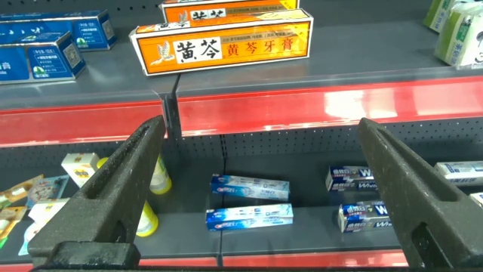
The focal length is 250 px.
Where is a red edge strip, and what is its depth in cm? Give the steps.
Location: (432, 99)
Opposite edges: (330, 86), (332, 125)
Size in pixels = √((332 - 330)² + (125 - 86)²) = 39 px
Actual size ≈ 4.1 cm
Distance from the camera = focal length × actual size / size in pixels = 250 × 4.1 / 39 = 26.3 cm
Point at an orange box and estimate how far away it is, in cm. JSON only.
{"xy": [182, 10], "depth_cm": 36.7}
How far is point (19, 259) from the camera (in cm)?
53.5
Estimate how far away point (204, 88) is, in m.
0.264
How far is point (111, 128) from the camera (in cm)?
29.0
